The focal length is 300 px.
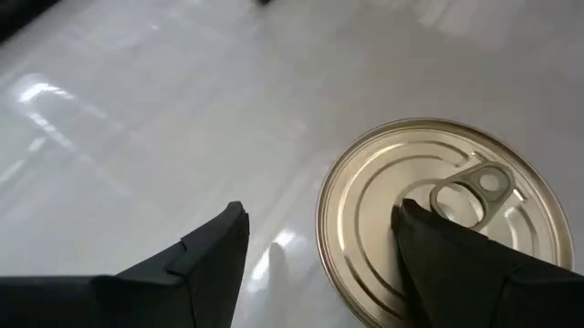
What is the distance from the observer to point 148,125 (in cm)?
17.3

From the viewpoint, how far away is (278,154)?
159 millimetres

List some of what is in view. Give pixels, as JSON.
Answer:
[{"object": "gold-lidded tin", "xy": [374, 210]}]

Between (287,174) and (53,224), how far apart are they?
0.421 feet

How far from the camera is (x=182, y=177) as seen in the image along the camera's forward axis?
0.523 feet

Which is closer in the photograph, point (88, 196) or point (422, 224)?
point (422, 224)

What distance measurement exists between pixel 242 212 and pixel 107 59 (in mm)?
169

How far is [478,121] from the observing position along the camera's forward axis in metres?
0.15

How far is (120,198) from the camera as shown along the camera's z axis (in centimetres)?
15.8

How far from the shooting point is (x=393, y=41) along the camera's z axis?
7.00 inches

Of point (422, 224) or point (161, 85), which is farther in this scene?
point (161, 85)

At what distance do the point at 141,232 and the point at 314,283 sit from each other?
0.298 ft

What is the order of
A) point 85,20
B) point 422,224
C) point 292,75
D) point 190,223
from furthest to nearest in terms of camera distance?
1. point 85,20
2. point 292,75
3. point 190,223
4. point 422,224

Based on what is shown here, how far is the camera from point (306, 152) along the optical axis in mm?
158

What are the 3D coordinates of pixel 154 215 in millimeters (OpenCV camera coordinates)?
(-73, 25, 153)

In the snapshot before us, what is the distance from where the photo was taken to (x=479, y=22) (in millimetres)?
177

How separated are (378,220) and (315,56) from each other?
10.5 centimetres

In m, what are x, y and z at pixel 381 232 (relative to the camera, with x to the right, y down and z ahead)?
(0.039, 0.029, 0.131)
